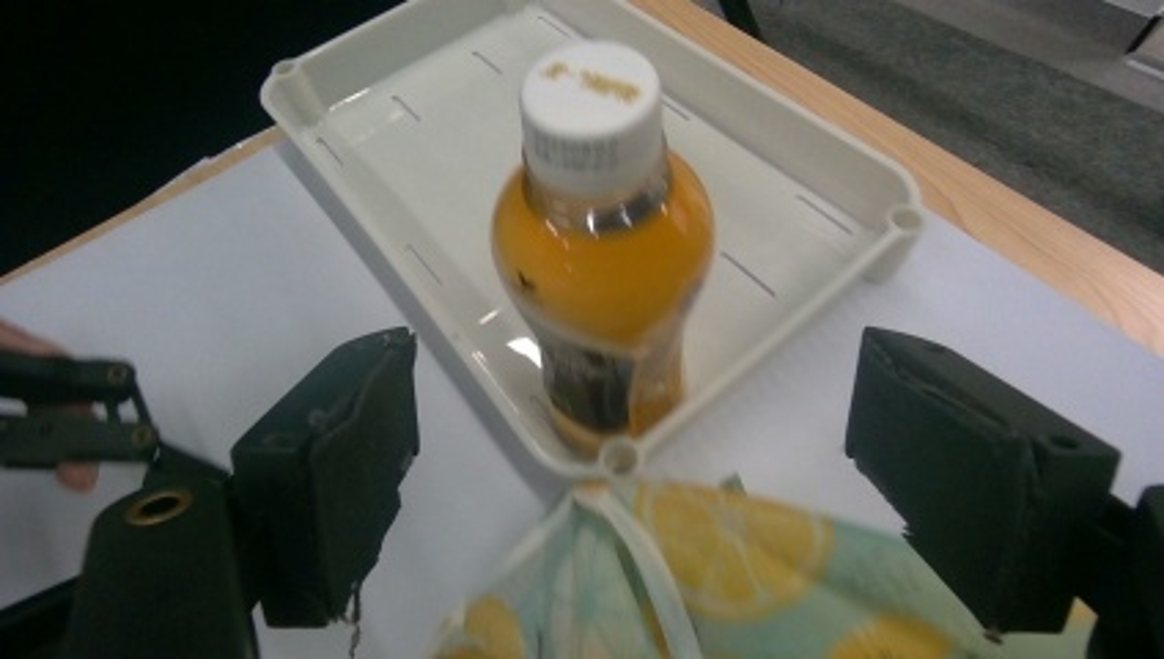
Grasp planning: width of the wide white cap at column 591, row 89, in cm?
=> 3.1
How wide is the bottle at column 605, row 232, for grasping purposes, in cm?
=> 6.0
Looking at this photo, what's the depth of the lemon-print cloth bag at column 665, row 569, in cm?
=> 16.2
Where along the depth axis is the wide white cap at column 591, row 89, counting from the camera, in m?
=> 0.135
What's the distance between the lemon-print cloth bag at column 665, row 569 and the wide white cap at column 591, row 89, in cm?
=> 12.5
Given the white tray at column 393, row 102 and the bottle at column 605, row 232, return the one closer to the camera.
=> bottle
